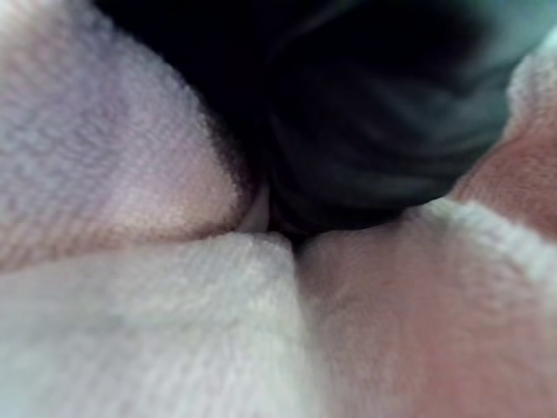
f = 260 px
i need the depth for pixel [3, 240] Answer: about 4.6 cm
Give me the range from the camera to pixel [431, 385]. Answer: about 7.1 cm
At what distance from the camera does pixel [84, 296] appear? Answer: about 9.0 cm
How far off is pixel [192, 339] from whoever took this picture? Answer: about 9.5 cm
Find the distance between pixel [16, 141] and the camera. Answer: about 8.0 cm
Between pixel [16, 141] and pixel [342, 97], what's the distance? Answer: about 9.9 cm
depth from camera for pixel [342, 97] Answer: about 5.2 cm
